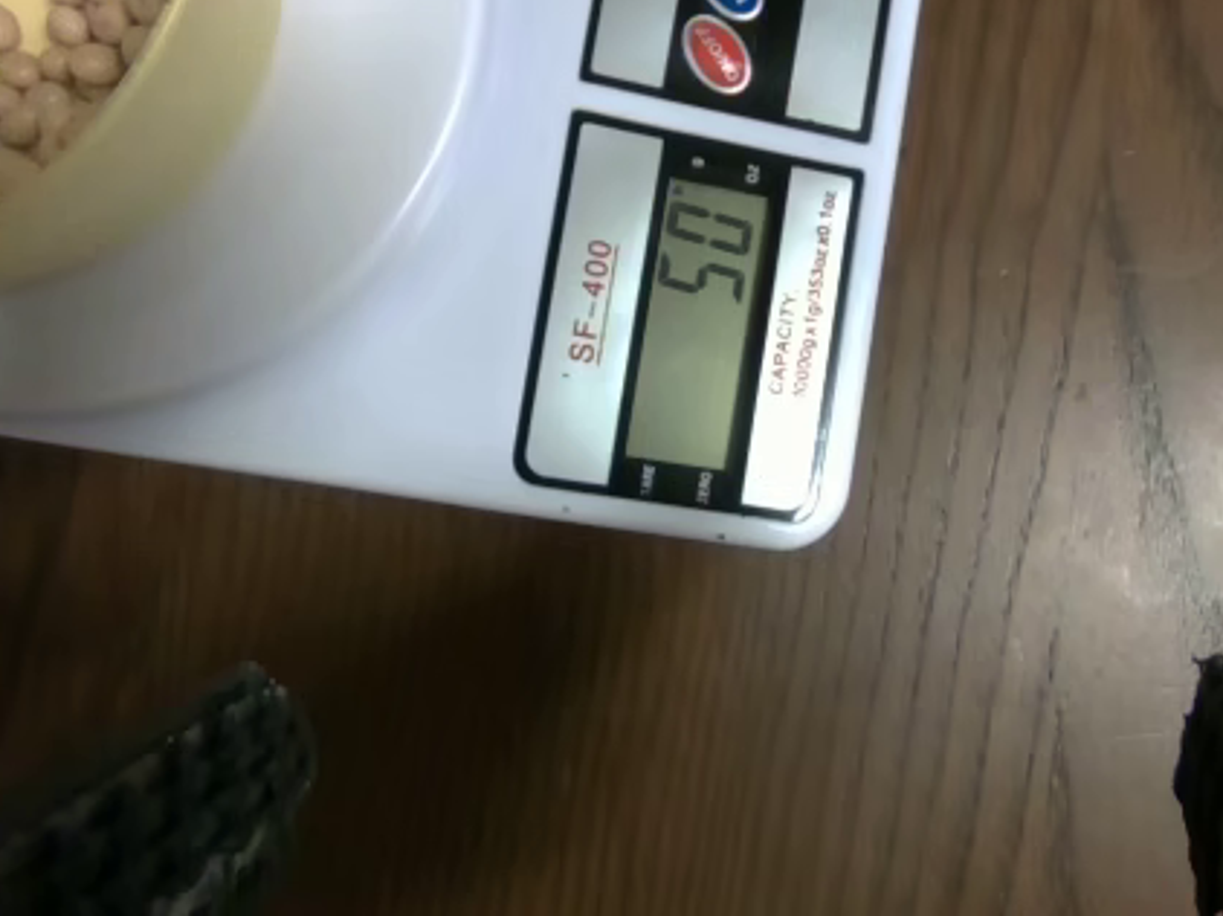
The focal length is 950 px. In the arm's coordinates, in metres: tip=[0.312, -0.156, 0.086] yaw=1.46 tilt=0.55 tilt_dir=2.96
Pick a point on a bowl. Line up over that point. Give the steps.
Bowl: at (172, 111)
Going straight down, the gripper lands at: (725, 603)
Error right in the image: about -0.071 m
Error up in the image: about 0.071 m
Image right, in the arm's axes = (cos(yaw), sin(yaw)) = (cos(1.46), sin(1.46)) = (0.111, 0.994)
Image up, in the arm's axes = (-sin(yaw), cos(yaw)) = (-0.994, 0.111)
Move = error right * image right + error up * image up = -0.071 * (0.111, 0.994) + 0.071 * (-0.994, 0.111) = (-0.078, -0.063) m
Goal = tip + move = (0.312, -0.156) + (-0.078, -0.063) = (0.234, -0.219) m
Distance to move = sqrt((-0.078)^2 + (-0.063)^2) = 0.100 m
Lined up before moving (within 0.02 m)? 0.100 >= 0.02, so no
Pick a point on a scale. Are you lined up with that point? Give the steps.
Scale: at (410, 250)
Going straight down, the gripper lands at: (725, 603)
Error right in the image: about -0.055 m
Error up in the image: about 0.063 m
Image right, in the arm's axes = (cos(yaw), sin(yaw)) = (cos(1.46), sin(1.46)) = (0.111, 0.994)
Image up, in the arm's axes = (-sin(yaw), cos(yaw)) = (-0.994, 0.111)
Move = error right * image right + error up * image up = -0.055 * (0.111, 0.994) + 0.063 * (-0.994, 0.111) = (-0.069, -0.048) m
Goal = tip + move = (0.312, -0.156) + (-0.069, -0.048) = (0.243, -0.204) m
Distance to move = sqrt((-0.069)^2 + (-0.048)^2) = 0.084 m
Lined up (within 0.02 m)? 0.084 >= 0.02, so no
